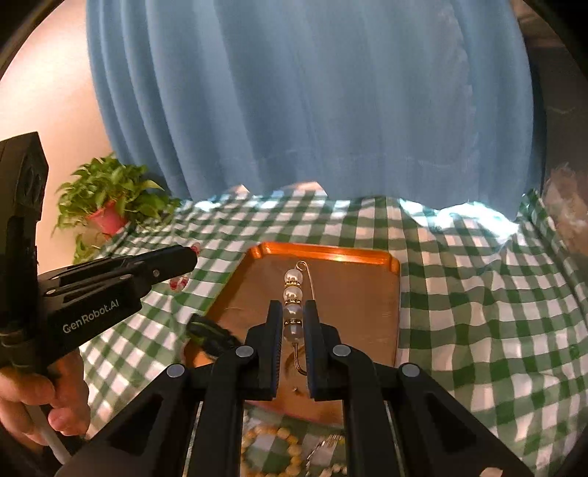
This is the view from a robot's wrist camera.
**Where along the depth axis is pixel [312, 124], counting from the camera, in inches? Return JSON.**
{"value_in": 15.9}

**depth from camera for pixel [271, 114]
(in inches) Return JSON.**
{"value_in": 17.6}

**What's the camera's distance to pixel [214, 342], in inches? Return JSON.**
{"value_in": 8.9}

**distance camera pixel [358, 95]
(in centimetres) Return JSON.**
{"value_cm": 32.0}

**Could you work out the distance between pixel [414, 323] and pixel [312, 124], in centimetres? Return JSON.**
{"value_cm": 39.6}

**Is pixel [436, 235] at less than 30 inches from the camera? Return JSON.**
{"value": true}

